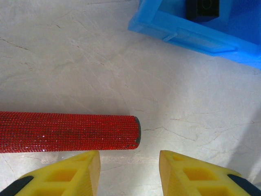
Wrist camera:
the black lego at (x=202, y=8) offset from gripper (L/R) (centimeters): right by 8.6
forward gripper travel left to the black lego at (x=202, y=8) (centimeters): 14.2
